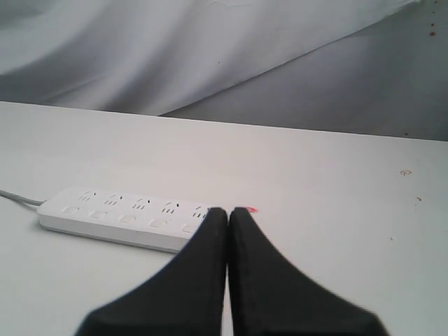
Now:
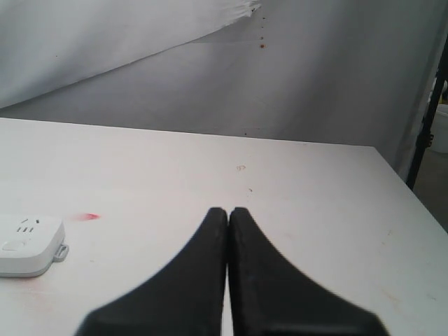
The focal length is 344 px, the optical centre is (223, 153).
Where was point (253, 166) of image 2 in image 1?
[420, 172]
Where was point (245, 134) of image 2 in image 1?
[406, 135]
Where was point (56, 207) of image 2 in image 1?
[220, 198]
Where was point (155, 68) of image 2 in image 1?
[307, 67]
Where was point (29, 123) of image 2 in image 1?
[196, 123]
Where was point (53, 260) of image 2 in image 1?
hidden
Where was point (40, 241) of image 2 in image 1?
hidden
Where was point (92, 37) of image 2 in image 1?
[249, 42]
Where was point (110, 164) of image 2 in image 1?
[265, 162]
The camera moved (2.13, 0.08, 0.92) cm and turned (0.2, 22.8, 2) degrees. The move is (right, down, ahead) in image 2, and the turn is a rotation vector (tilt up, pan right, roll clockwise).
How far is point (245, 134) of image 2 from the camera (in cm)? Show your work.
In image 1: (406, 135)
Lens distortion: small
Corrected for the turn = (406, 135) rotated by (-0.2, -22.8, -2) degrees = (254, 135)
Shift in x = 254 - 245 = 9 px, too small to triangulate
Estimated depth ≈ 95.7 cm
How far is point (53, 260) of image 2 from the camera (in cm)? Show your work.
In image 1: hidden, so can't triangulate
Estimated depth ≈ 36.6 cm
